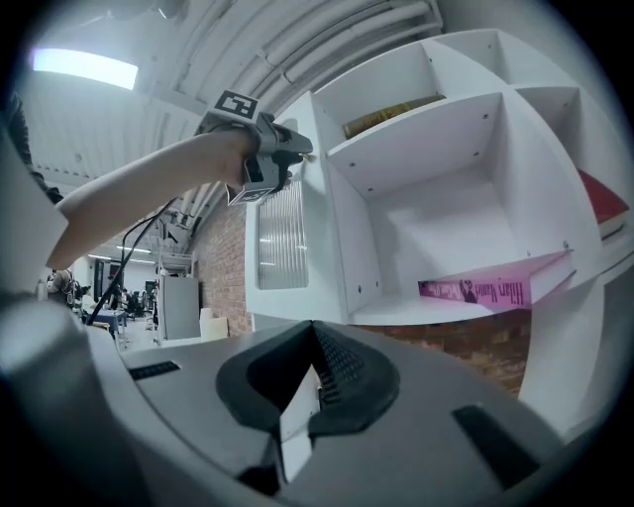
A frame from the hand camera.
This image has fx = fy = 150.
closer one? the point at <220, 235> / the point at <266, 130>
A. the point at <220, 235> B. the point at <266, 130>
B.
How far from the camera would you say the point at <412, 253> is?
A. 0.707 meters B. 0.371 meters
B.
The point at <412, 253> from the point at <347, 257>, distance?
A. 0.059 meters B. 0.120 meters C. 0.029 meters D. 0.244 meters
D.
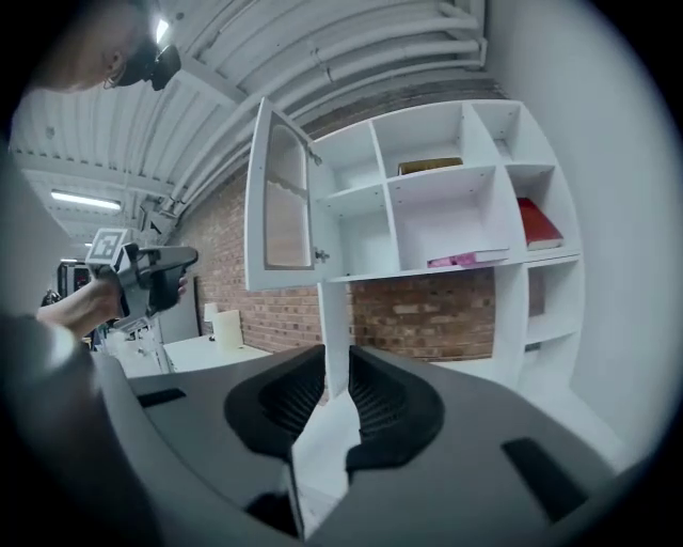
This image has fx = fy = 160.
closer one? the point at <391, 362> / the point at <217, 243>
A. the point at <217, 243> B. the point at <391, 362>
B.
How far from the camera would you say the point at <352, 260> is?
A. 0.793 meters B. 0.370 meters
A.
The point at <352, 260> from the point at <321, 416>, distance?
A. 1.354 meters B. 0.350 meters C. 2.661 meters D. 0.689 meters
D.
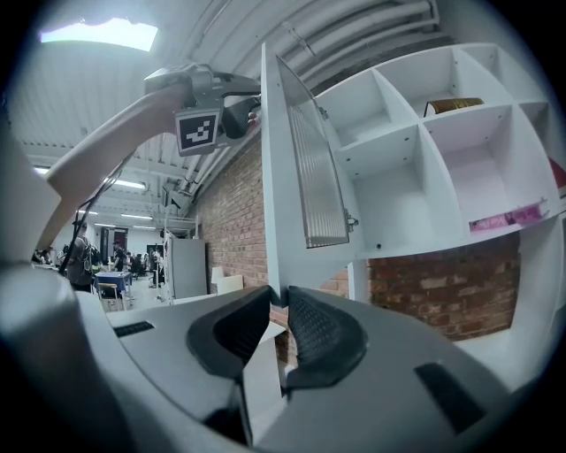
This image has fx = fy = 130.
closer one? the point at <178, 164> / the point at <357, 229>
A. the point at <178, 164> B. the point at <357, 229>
B.
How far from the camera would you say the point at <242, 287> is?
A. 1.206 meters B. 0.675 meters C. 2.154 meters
A.
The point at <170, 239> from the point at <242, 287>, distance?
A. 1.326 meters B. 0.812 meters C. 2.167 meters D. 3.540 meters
A.
